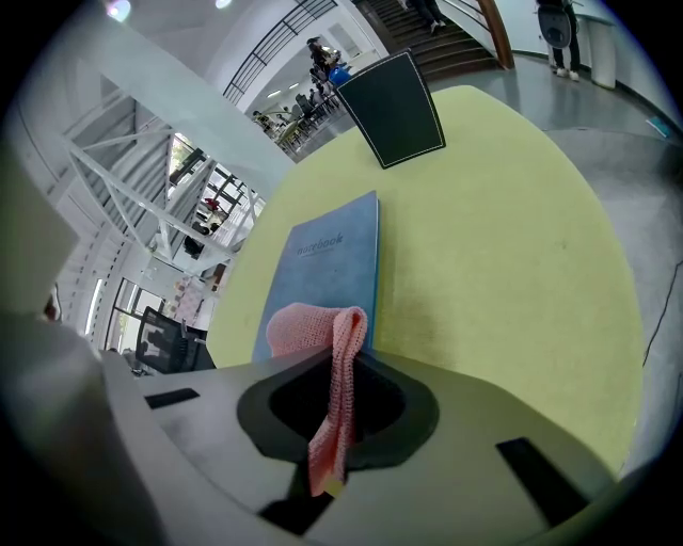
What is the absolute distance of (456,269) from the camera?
0.097 meters

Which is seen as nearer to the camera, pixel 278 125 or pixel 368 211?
pixel 368 211

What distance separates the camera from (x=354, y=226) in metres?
0.157

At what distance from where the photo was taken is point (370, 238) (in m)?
0.139

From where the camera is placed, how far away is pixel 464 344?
77mm

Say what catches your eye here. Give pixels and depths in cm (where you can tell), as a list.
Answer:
- notebook (332, 261): 15.6 cm
- pink cloth (312, 325): 11.3 cm
- black pen holder (398, 106)

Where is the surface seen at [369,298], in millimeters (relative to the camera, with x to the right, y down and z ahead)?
(19, 21, 116)

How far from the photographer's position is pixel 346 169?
0.821 ft

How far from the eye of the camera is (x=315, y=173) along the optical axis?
328 millimetres

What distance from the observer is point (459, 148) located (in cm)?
13.2

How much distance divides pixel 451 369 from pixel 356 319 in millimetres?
66

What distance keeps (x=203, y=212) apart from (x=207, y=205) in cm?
29.0

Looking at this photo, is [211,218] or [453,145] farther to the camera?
[211,218]

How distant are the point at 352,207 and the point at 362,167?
4.05 inches

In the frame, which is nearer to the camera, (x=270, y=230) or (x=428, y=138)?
(x=428, y=138)

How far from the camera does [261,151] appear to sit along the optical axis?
0.763m

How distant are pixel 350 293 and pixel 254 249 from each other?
0.304 metres

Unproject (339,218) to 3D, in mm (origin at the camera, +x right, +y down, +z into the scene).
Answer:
(-4, -58, 178)
